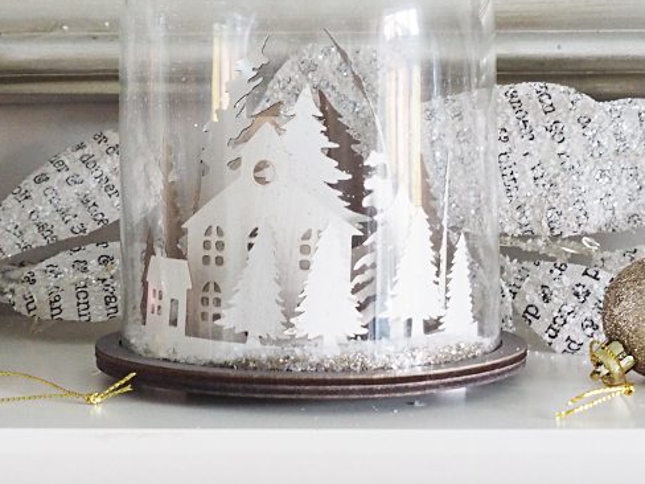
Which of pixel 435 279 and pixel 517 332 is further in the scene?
pixel 517 332

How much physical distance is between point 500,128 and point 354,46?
0.36 feet

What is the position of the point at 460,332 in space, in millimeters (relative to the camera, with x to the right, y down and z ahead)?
(54, 35, 496)

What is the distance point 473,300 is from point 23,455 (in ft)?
0.62

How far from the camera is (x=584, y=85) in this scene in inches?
26.7

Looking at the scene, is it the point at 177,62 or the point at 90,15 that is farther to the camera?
the point at 90,15

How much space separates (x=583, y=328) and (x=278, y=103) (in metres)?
0.19

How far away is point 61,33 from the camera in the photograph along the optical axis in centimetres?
66

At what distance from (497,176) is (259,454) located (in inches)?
8.9

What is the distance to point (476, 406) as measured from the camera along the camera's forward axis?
476mm

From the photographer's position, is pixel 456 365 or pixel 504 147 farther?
pixel 504 147

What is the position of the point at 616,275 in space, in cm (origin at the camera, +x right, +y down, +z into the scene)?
(13, 1, 54)

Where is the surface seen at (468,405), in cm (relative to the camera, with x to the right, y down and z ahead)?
(5, 6, 48)

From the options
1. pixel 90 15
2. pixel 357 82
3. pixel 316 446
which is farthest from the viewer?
pixel 90 15

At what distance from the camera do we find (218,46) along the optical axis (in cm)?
55

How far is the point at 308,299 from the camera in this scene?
1.54 ft

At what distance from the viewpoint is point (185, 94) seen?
0.54 m

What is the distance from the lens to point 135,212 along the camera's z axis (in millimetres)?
549

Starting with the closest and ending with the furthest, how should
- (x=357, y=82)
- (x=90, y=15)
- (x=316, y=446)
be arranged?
(x=316, y=446)
(x=357, y=82)
(x=90, y=15)

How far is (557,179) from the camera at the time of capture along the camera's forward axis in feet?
2.03

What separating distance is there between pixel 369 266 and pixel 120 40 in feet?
0.63

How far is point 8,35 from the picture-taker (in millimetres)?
658

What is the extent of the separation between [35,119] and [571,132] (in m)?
0.29
